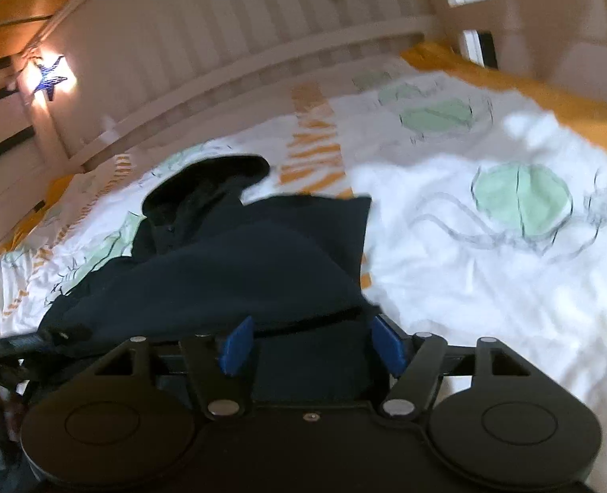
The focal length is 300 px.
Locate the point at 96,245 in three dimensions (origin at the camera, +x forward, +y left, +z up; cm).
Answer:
(54.5, 46.3, 0.5)

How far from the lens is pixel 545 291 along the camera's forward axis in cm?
13.0

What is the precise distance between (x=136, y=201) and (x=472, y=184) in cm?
70.7

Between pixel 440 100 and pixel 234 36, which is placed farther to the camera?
pixel 234 36

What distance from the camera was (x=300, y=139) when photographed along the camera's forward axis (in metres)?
0.54

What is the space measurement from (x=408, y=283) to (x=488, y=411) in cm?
14.7

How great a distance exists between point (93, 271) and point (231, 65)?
920mm

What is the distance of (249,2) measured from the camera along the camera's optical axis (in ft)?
2.67

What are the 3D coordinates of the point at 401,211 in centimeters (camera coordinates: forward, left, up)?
(25.7, -8.8, 3.2)

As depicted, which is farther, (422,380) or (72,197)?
(72,197)

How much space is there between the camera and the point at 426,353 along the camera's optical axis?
7.9 centimetres

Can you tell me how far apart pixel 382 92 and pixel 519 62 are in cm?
38.6

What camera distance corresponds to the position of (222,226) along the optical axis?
32.9 cm

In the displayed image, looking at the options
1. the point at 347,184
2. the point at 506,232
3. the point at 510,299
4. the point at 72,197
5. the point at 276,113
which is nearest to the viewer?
the point at 510,299

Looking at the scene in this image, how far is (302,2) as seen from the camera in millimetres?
816

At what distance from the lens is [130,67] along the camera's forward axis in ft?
3.07

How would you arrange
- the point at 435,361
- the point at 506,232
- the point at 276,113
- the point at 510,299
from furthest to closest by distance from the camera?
1. the point at 276,113
2. the point at 506,232
3. the point at 510,299
4. the point at 435,361

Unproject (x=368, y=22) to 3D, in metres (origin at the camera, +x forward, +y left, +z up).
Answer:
(0.844, -0.229, 0.827)

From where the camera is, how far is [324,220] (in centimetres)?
26.1

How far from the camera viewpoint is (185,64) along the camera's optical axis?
957 millimetres

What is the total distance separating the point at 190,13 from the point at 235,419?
1297mm

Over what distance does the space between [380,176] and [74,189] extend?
1323 millimetres

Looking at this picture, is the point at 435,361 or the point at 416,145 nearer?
the point at 435,361
